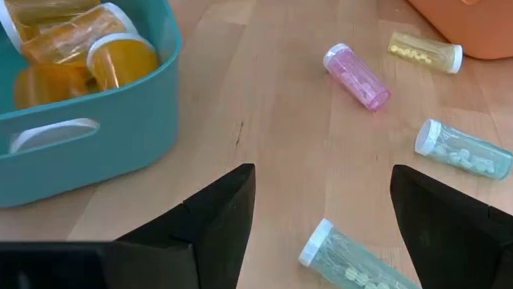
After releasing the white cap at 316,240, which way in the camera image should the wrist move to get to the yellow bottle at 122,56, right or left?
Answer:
left
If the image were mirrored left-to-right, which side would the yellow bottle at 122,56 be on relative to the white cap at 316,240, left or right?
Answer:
right
